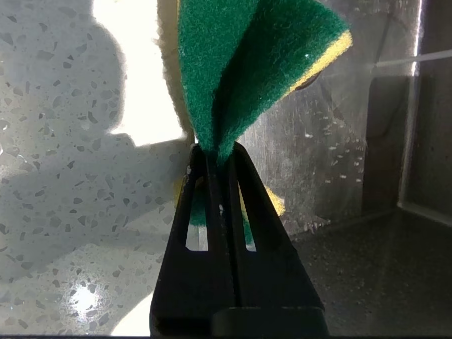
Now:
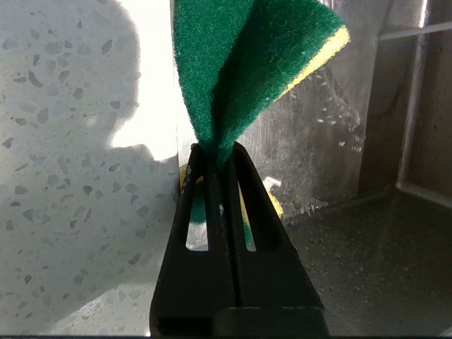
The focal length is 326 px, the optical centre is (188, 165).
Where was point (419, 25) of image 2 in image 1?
[414, 54]
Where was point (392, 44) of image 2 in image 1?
[387, 71]
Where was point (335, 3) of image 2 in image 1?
hidden
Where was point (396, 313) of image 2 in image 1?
[396, 326]
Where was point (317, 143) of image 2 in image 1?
[318, 163]
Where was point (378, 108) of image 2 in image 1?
[377, 130]
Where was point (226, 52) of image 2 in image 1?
moved
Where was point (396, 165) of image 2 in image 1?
[396, 184]
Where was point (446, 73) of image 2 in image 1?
[440, 98]
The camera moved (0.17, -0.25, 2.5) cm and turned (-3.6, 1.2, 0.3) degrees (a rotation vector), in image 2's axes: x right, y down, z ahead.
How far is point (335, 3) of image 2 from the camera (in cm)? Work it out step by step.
In image 1: hidden, so can't triangulate
Depth by eye ≈ 39.3 cm
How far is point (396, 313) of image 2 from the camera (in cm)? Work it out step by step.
In image 1: (396, 326)
Lens distortion: small
Corrected for the turn = (396, 326) rotated by (3.6, -1.2, -0.3) degrees = (382, 298)
Disparity in y = 298 − 313 = -15 px
Pixels from centre = 298 − 165 = 133 px
Depth = (focal length × move down − pixels from centre × move ahead) ÷ disparity = (326 × (-0.25) − 133 × 2.5) ÷ (-15) = (-81.5 − 332.5) ÷ (-15) = -414 ÷ (-15) = 27.6 cm
